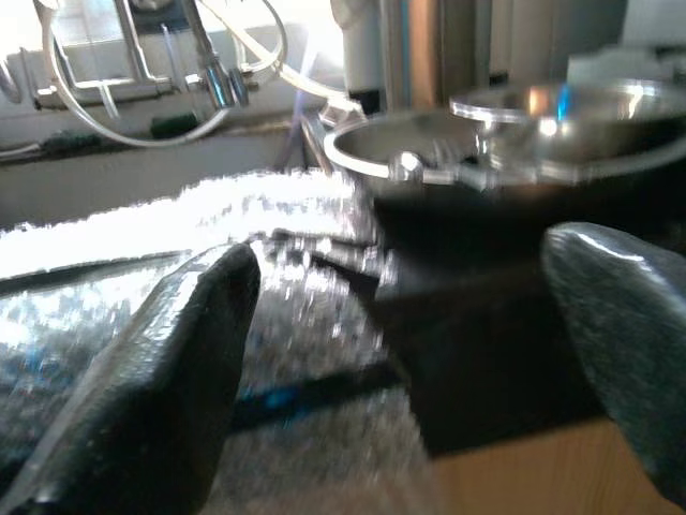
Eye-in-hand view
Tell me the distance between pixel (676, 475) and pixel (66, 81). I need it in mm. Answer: 686mm
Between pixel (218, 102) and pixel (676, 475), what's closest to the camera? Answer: pixel (676, 475)
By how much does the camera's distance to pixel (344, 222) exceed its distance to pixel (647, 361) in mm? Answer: 118mm
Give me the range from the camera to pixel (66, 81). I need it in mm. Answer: 555mm
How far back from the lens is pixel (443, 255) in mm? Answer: 175mm
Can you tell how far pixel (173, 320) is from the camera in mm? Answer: 64mm
